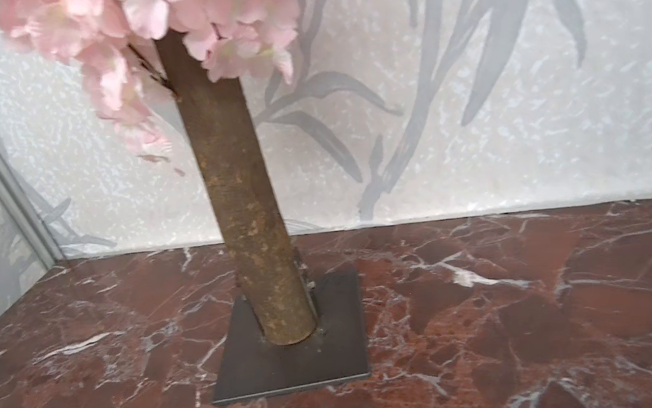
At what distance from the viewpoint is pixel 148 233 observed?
0.674m

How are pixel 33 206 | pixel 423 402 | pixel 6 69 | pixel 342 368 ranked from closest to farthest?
1. pixel 423 402
2. pixel 342 368
3. pixel 6 69
4. pixel 33 206

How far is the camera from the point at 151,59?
0.297 meters

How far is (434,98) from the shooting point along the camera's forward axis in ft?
1.619

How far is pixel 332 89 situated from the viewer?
20.23 inches

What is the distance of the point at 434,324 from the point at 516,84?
25.1 centimetres

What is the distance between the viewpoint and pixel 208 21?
249mm

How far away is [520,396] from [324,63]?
365 mm

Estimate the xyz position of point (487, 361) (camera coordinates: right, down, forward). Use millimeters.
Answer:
(125, 115, 340)

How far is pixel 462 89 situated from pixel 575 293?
0.733 ft

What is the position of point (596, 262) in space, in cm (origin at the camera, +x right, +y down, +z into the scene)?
(23.6, 4.9, 39.7)

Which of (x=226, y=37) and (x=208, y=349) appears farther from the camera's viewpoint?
(x=208, y=349)

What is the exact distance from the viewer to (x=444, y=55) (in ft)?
1.547

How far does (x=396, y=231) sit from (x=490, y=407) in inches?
9.37

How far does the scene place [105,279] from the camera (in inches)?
24.06

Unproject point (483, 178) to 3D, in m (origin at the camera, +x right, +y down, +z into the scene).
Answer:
(0.181, -0.026, 0.521)

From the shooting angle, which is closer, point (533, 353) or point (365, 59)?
point (533, 353)

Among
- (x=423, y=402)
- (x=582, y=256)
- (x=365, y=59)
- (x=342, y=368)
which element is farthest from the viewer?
(x=365, y=59)

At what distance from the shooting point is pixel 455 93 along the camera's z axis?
487 mm

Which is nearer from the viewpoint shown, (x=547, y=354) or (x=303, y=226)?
(x=547, y=354)

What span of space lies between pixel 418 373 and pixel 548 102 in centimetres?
29.9

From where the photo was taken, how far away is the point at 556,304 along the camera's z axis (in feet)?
1.214

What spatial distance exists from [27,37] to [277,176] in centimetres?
36.1
